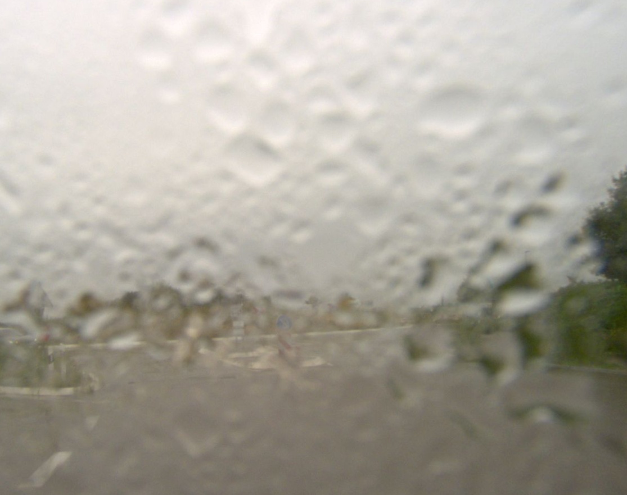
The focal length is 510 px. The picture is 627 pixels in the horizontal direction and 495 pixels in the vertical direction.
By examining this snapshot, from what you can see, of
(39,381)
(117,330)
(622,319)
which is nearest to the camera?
(39,381)

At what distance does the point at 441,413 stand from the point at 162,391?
24.0 ft

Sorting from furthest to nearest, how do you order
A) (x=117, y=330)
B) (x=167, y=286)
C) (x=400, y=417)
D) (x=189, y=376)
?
(x=167, y=286) > (x=117, y=330) > (x=189, y=376) > (x=400, y=417)

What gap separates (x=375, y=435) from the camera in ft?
23.5

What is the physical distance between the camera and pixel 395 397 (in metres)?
10.5

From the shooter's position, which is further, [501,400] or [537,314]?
[537,314]

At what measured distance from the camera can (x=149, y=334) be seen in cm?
3256

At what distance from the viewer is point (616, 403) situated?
30.8 ft

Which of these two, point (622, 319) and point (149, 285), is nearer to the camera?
point (622, 319)

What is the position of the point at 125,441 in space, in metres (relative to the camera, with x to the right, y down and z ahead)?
(-2.89, 2.95, 7.11)

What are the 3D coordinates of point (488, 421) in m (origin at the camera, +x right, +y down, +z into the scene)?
(2.54, 2.66, 8.03)

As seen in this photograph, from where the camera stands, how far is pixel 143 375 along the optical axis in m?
16.0

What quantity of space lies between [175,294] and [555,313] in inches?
1324

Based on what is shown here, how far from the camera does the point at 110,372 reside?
17136mm

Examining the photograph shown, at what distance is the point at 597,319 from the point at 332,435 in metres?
15.5

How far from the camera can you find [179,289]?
51172 mm

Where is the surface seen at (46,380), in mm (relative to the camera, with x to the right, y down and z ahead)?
(-7759, 3769, 13272)

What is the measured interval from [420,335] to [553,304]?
5890 mm

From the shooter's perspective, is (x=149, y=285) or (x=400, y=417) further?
(x=149, y=285)

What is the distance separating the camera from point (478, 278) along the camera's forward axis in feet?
236

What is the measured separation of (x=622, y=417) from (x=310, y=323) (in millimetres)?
30365

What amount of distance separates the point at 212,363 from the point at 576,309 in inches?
564

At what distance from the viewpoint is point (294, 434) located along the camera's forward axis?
24.1 ft
